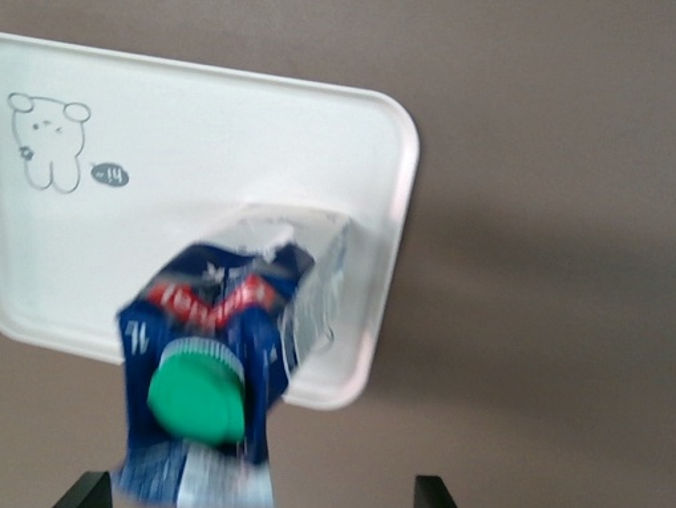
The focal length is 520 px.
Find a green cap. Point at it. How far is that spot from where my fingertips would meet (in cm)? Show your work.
Where the fingertips would meet: at (268, 488), depth ≈ 16.4 cm
Green cap: at (197, 382), depth ≈ 17.2 cm
Ahead = object depth - fingertip depth = 17.2 - 16.4 = 0.8 cm
Right of the fingertips ≈ -2.4 cm
Down from the fingertips ≈ -3.3 cm
Total distance = √(ahead² + right² + down²) = √(0.8² + (-2.4)² + (-3.3)²) = 4.2 cm
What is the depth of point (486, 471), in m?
0.392
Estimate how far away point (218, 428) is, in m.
0.177
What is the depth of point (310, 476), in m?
0.424
